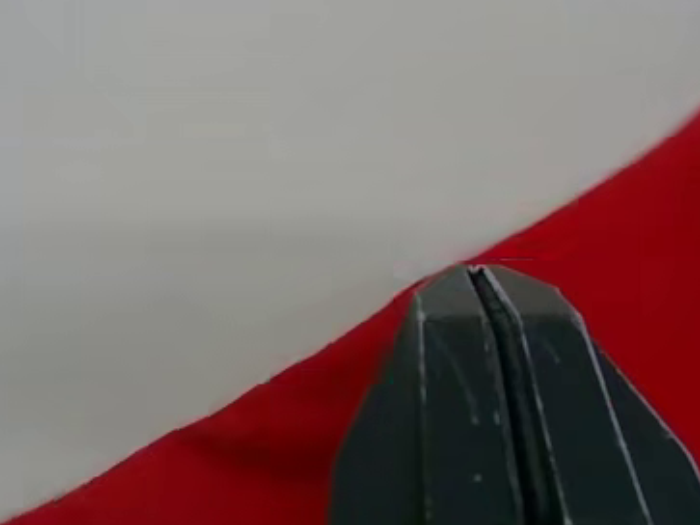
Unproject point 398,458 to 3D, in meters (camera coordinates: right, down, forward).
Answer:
(0.004, 0.016, 0.062)

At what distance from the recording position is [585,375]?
0.221ft

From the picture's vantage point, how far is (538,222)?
125 mm

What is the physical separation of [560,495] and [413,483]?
11 mm

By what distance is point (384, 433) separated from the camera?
0.064m

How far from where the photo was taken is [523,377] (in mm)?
67

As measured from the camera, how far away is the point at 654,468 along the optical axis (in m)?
0.061

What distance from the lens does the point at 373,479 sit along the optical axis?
0.200 feet

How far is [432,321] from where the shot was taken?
0.072 metres

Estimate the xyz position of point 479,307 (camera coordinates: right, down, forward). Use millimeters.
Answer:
(13, 4, 75)

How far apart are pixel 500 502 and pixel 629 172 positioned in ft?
0.255

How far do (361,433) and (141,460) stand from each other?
0.127 feet

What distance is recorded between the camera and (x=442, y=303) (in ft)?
0.249

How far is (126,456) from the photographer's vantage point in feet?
0.349

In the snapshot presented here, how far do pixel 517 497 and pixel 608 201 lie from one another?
67 millimetres

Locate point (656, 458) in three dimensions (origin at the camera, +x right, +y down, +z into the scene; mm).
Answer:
(25, 16, 62)
